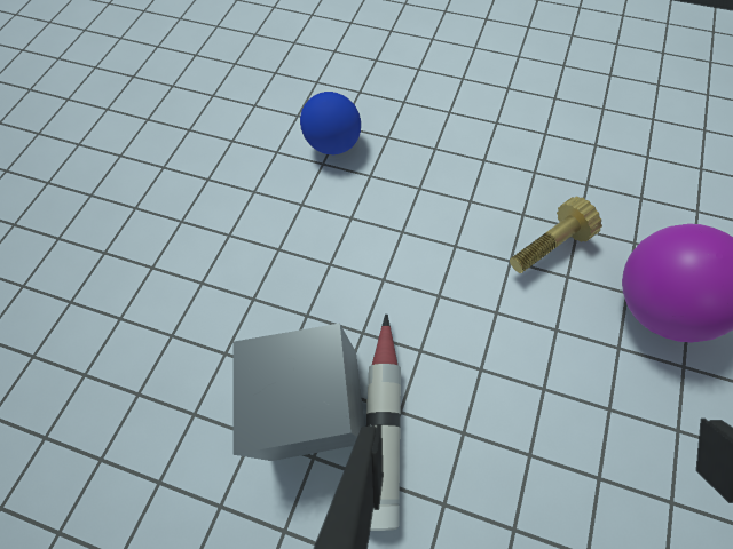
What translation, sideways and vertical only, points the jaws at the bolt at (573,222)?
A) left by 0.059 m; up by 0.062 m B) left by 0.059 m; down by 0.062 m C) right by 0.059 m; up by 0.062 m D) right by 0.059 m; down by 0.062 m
C)
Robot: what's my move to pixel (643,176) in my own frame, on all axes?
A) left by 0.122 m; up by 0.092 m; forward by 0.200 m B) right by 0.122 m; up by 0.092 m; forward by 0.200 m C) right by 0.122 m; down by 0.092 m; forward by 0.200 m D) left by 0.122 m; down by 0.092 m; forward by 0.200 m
B)
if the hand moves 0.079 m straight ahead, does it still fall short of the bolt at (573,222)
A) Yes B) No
A)
